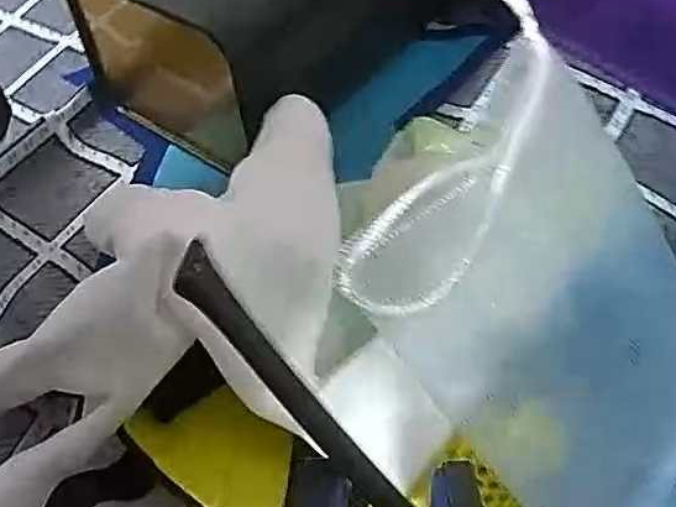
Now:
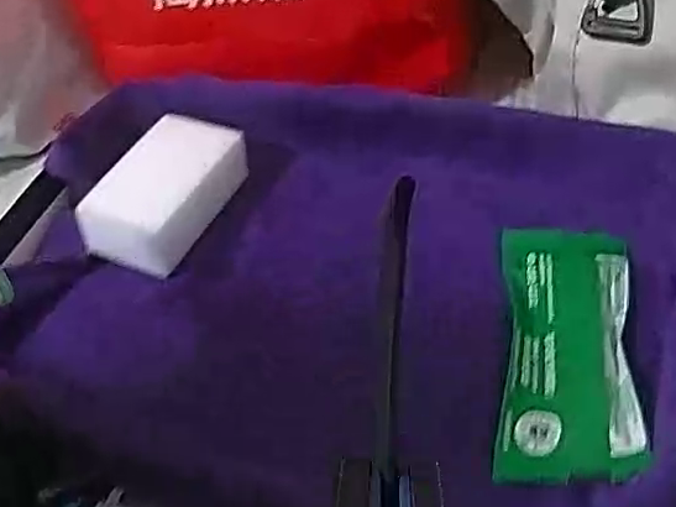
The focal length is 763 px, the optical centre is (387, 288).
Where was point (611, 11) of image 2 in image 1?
out of view
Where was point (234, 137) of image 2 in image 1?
out of view
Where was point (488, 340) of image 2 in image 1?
out of view
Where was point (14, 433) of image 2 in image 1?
out of view
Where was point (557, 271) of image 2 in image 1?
out of view
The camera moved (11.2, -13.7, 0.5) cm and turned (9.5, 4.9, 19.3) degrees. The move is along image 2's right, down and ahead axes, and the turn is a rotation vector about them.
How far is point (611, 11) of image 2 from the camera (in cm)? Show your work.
Match in image 1: out of view, so can't triangulate
Depth by eye: about 32.1 cm
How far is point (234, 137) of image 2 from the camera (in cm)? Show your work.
Match in image 1: out of view, so can't triangulate
Depth by eye: about 37.4 cm
